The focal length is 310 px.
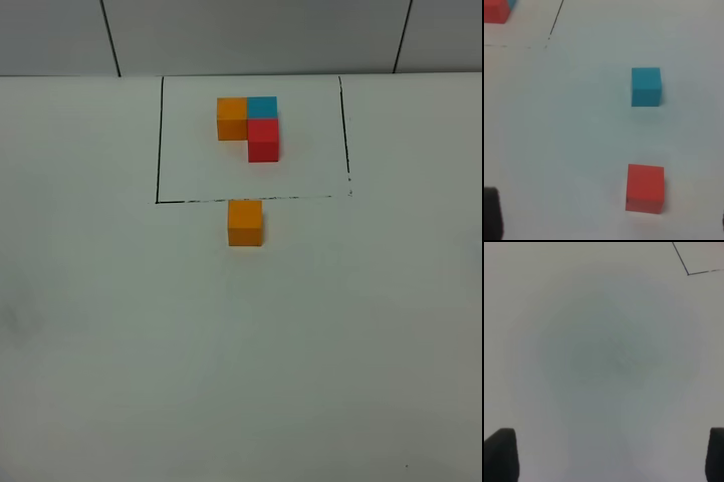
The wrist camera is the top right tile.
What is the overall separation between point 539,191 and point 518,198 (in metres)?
0.024

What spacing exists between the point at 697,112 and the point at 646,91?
80 millimetres

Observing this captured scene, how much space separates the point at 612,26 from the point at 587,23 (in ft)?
0.144

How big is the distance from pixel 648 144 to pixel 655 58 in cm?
16.8

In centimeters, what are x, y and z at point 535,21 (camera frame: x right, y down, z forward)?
(-12.2, -17.5, 56.3)

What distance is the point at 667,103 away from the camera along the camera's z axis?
453 mm

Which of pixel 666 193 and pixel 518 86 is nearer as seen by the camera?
pixel 666 193

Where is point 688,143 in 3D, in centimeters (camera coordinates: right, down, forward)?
(10.9, 3.1, 41.2)

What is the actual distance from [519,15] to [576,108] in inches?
9.67

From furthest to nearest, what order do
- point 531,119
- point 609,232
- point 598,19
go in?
1. point 598,19
2. point 531,119
3. point 609,232

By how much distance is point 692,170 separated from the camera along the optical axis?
15.29 inches

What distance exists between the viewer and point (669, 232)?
13.45 inches

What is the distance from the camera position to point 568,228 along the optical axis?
341 millimetres

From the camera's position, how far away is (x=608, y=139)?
16.25 inches

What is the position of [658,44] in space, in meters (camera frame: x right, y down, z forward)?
(0.092, -0.127, 0.535)

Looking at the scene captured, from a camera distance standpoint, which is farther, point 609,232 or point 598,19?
point 598,19

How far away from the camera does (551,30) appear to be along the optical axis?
0.550m

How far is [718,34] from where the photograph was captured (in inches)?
21.91

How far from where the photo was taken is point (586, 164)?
38.8cm

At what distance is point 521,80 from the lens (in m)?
0.475

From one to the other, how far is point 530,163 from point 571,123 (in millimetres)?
77

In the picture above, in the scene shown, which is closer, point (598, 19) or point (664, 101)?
point (664, 101)

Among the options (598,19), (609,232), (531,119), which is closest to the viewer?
(609,232)
